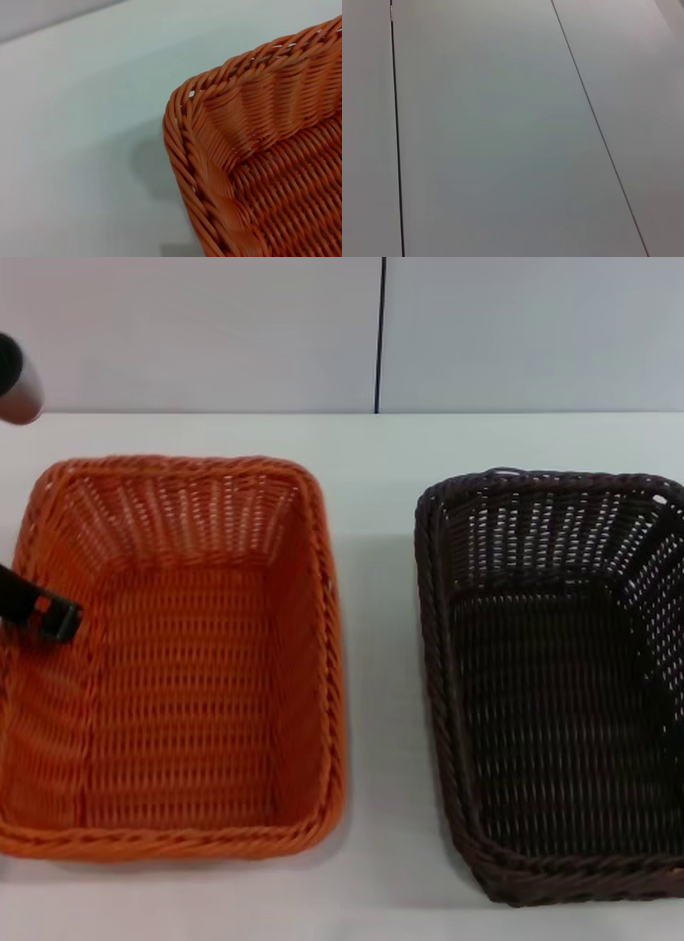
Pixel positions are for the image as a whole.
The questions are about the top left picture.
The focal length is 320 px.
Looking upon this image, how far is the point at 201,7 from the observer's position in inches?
15.19

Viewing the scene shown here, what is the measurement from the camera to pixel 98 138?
1.112 ft

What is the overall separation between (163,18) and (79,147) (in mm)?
178

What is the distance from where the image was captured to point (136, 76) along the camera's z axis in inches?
14.22

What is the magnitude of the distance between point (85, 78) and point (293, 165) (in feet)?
0.775

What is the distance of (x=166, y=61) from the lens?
364 millimetres

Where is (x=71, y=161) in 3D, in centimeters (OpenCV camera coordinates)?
(-9.8, 3.2, 33.3)

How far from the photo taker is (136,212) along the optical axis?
11.97 inches

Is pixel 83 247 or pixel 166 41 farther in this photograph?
pixel 166 41

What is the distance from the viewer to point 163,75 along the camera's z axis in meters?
0.357

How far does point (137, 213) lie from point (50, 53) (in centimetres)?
21.9

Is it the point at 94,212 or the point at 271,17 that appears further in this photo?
the point at 271,17

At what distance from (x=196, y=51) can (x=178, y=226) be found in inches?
7.45

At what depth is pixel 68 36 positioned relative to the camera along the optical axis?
39.7 cm

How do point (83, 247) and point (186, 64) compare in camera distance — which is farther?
point (186, 64)

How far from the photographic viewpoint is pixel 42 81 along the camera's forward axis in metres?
0.374

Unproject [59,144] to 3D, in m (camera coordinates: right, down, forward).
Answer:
(-0.113, 0.015, 0.341)

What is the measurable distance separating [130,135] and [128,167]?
3.4 centimetres

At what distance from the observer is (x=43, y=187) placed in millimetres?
325

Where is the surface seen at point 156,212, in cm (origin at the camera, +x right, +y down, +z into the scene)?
(-1.0, 7.6, 30.2)

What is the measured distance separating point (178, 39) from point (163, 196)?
180mm
